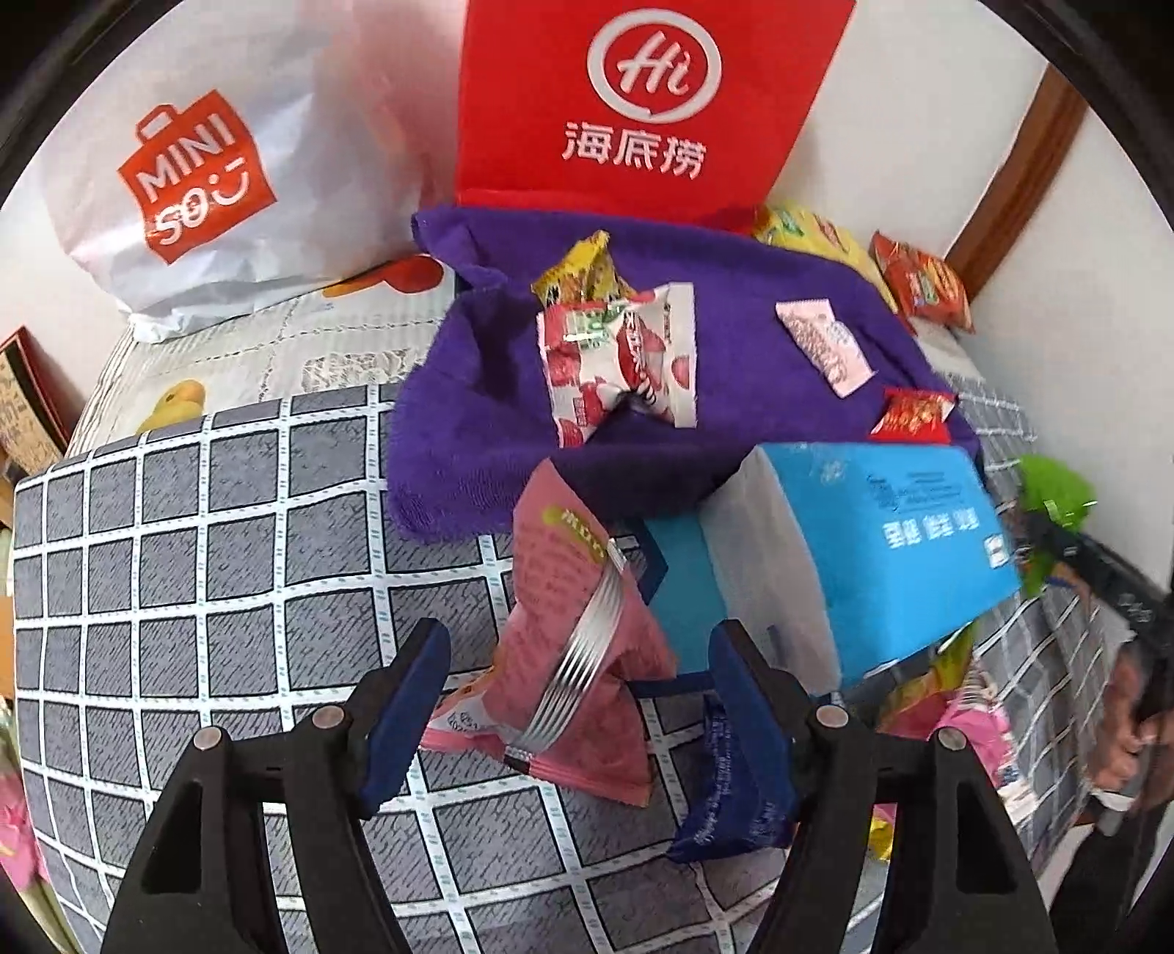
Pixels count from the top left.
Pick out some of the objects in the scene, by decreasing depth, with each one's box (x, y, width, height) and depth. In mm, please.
- small red snack packet: [870, 232, 104, 101], 376 mm
- yellow snack packet: [754, 202, 144, 111], 308 mm
- red and white snack bag: [776, 299, 99, 99], 256 mm
- small red snack packet: [870, 388, 85, 56], 226 mm
- red and white snack bag: [537, 283, 160, 165], 178 mm
- yellow snack packet: [531, 230, 104, 79], 177 mm
- purple towel: [385, 207, 564, 334], 146 mm
- pink snack bag: [420, 460, 256, 346], 117 mm
- dark blue snack packet: [666, 694, 128, 170], 117 mm
- silver fork: [505, 539, 122, 232], 106 mm

